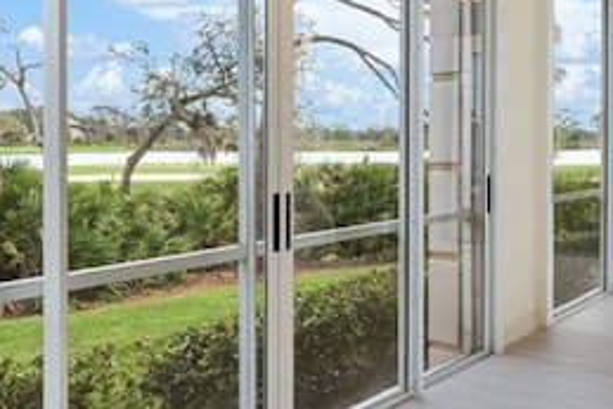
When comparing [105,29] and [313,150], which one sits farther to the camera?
[313,150]

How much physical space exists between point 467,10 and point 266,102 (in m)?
1.76

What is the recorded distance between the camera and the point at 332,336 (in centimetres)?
333

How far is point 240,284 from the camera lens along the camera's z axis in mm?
2838

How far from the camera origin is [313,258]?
3.16 meters

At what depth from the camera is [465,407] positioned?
11.3 feet

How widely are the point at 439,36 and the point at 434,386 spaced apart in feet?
6.10

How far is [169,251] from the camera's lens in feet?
8.62

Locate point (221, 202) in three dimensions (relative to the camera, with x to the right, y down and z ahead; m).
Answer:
(-0.31, -0.01, 2.76)

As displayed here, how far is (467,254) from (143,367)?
2.16 m

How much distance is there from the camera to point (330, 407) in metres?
3.31

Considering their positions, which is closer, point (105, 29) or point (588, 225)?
point (105, 29)

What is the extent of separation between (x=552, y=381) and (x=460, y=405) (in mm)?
596

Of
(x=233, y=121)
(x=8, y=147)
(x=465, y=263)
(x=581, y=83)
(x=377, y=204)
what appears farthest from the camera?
(x=581, y=83)

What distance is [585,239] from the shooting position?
5.52m

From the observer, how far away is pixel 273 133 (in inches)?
111

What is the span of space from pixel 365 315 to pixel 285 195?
94 centimetres

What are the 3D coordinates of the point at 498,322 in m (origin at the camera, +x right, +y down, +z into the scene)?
(1.15, 0.70, 4.25)

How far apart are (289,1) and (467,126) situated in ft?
5.44

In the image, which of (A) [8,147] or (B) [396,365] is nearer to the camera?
(A) [8,147]

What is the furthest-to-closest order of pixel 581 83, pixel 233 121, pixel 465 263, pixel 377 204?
pixel 581 83 > pixel 465 263 > pixel 377 204 > pixel 233 121

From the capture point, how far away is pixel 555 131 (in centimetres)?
485

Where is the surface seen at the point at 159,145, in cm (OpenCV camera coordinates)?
(-50, -21, 258)
